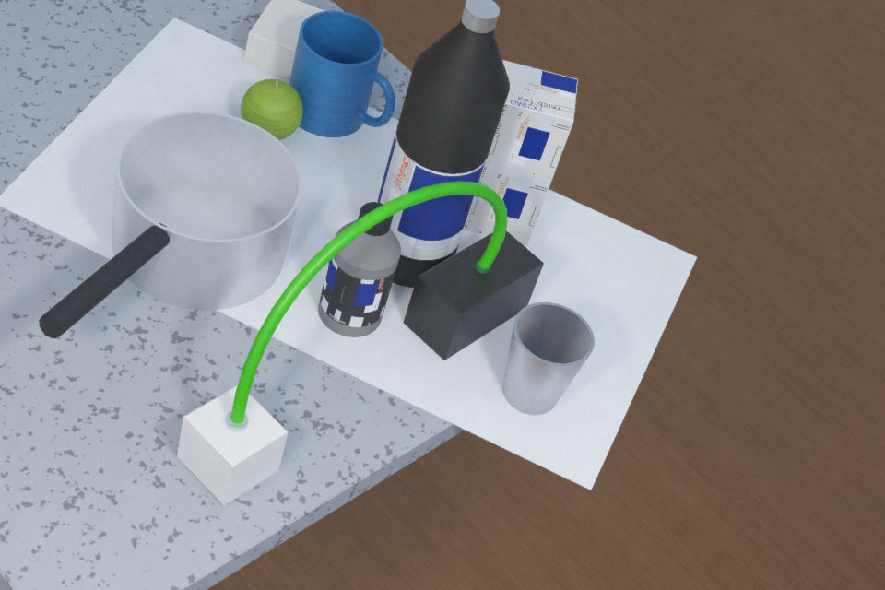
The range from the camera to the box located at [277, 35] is 1.74 m.
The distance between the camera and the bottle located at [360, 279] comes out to 1.48 m.
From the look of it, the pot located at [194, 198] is 1.61 m from the camera.
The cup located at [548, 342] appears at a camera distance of 1.53 m.
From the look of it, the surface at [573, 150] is 3.04 m from the camera.
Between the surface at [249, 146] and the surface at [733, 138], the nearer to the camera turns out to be the surface at [249, 146].
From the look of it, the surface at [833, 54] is 3.43 m from the camera.
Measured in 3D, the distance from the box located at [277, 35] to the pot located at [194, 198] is 0.24 m.
